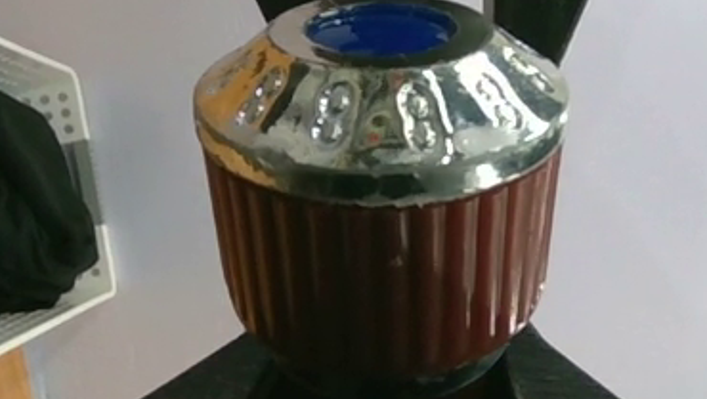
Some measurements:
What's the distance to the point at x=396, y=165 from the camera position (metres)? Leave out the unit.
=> 0.070
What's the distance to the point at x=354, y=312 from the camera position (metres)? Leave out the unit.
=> 0.077
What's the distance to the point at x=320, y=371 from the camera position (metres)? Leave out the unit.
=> 0.085
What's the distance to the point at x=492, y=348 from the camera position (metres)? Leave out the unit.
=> 0.085
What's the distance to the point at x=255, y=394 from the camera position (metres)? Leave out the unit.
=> 0.091
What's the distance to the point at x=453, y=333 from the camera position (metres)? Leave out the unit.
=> 0.079
